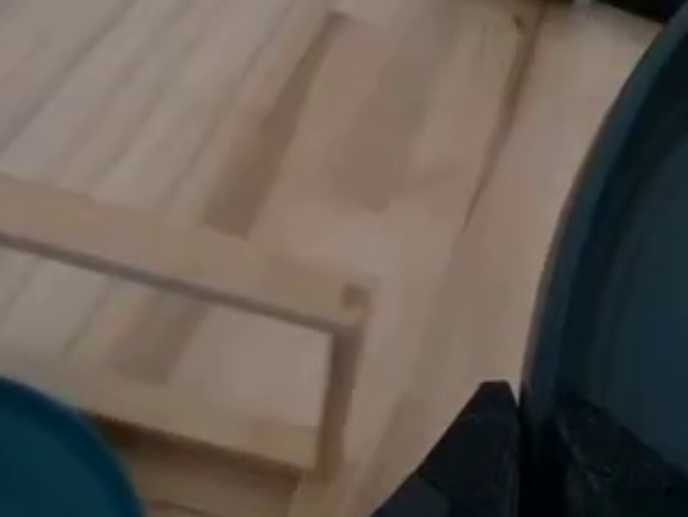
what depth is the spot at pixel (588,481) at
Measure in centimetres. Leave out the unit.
7.1
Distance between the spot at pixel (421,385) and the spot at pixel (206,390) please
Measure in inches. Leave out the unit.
4.3
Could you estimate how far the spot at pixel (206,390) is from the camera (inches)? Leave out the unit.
15.1
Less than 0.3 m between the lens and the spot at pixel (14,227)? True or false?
true
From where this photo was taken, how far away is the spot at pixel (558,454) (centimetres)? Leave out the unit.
8.1
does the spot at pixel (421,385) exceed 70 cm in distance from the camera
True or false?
false
